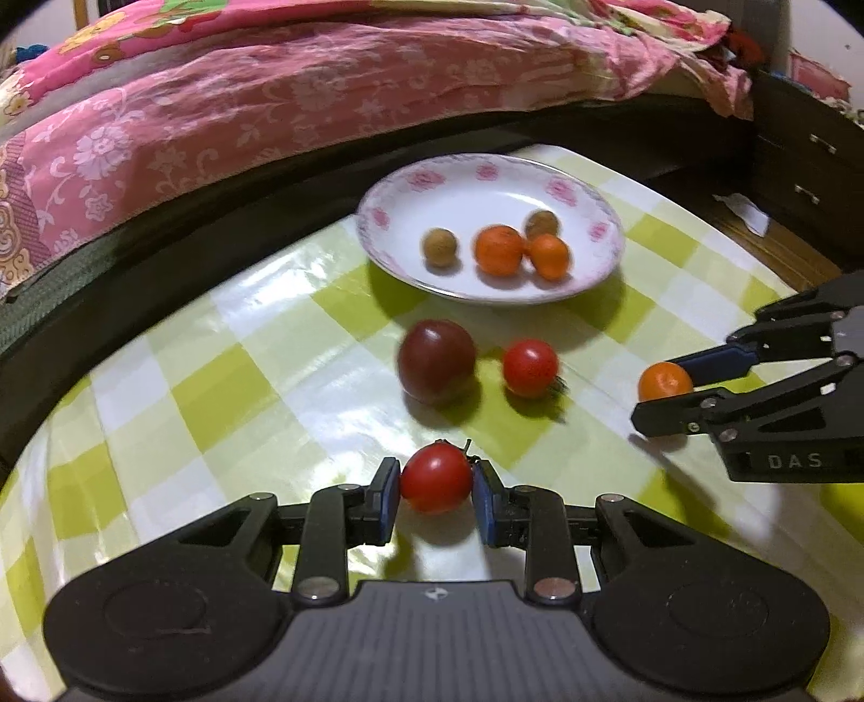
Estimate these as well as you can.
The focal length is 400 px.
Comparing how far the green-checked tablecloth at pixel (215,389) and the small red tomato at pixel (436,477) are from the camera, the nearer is the small red tomato.
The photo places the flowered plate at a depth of 11.3 inches.
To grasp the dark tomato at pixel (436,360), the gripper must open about 1.5 inches.
